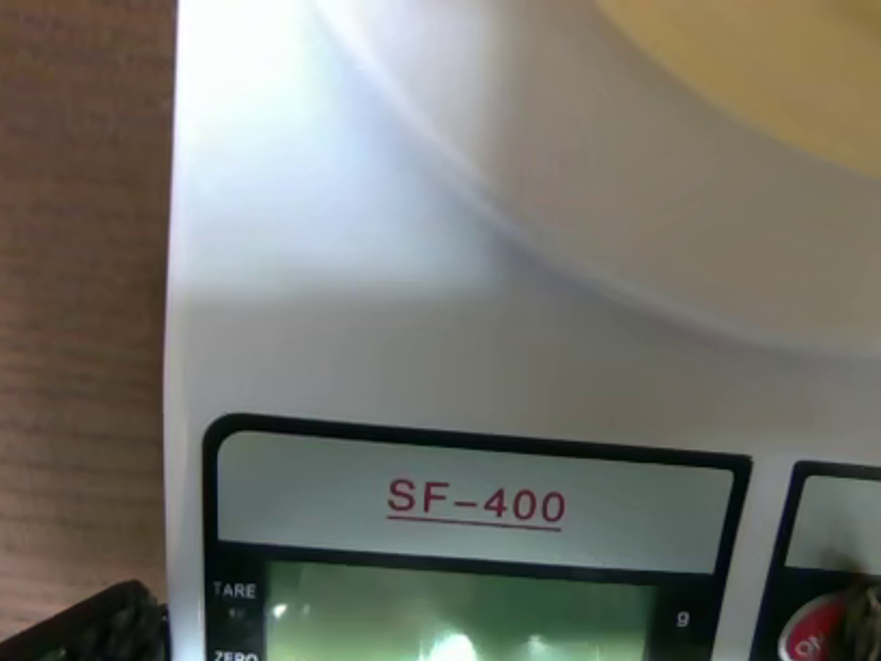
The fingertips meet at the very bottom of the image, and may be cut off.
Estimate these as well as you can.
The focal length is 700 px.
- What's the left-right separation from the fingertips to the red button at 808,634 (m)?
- 0.042 m right
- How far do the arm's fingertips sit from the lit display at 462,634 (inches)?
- About 0.2 in
